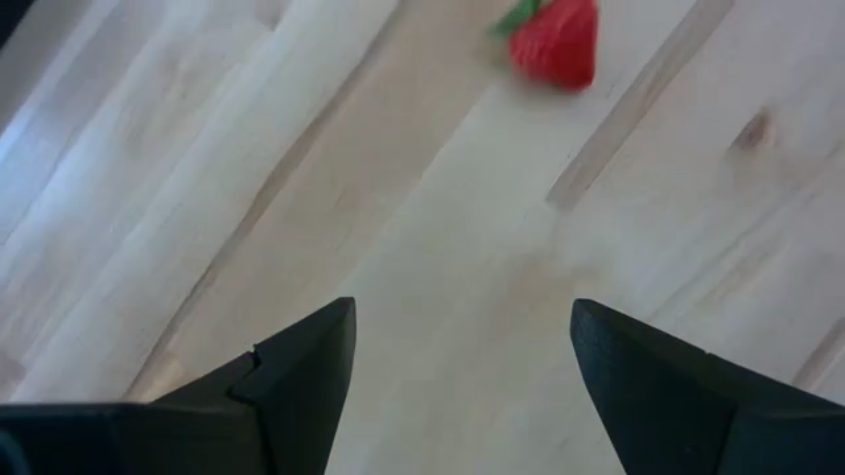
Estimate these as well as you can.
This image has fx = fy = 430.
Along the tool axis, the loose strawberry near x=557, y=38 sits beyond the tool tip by 6.3 cm.
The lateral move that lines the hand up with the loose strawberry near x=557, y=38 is 3.4 cm right.
